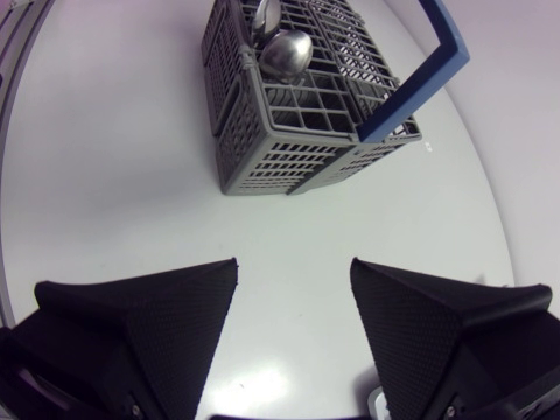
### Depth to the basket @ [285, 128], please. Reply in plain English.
Approximately 13.9 centimeters.

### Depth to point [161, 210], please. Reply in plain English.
Approximately 21.6 centimeters.

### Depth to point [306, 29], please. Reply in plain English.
Approximately 18.2 centimeters.

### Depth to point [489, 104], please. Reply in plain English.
Approximately 47.8 centimeters.

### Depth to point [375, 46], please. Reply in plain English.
Approximately 21.6 centimeters.

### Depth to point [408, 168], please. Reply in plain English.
Approximately 37.2 centimeters.

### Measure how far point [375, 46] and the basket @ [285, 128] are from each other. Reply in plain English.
Looks like 16.9 centimeters.

